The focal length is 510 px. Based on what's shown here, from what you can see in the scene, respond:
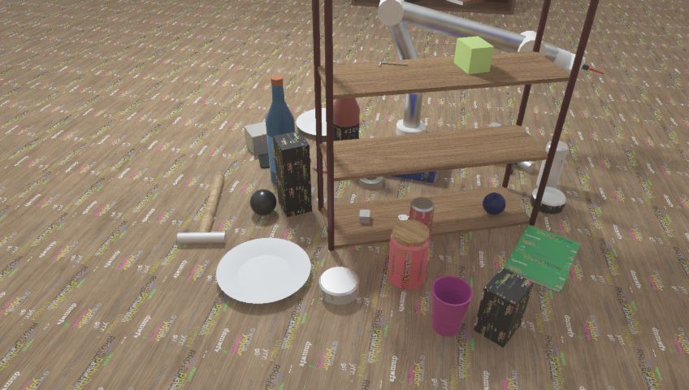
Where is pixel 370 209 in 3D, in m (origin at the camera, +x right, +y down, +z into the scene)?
(0.068, 0.037, 1.303)

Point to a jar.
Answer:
(409,254)

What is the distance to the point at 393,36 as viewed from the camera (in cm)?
145.4

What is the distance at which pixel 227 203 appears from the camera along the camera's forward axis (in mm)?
1334

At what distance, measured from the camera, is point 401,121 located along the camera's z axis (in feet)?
5.40

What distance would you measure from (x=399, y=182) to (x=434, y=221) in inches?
7.83

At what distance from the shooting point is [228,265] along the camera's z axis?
44.32 inches

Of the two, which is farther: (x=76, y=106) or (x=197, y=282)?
(x=76, y=106)

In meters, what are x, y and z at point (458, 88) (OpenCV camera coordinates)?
(0.228, -0.213, 1.010)

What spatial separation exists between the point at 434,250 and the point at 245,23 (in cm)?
187.6

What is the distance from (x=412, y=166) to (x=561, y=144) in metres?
0.48

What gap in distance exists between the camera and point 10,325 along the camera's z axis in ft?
3.29

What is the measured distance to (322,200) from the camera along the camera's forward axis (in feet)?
4.25

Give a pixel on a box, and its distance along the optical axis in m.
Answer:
[503, 306], 0.917 m

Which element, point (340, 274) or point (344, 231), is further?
point (344, 231)

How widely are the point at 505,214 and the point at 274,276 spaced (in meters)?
0.60

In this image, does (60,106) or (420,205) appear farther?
(60,106)

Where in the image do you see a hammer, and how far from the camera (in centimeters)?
[207, 219], 123.9 centimeters

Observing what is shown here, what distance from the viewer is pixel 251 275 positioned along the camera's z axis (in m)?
1.11

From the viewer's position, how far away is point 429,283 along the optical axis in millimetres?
1102
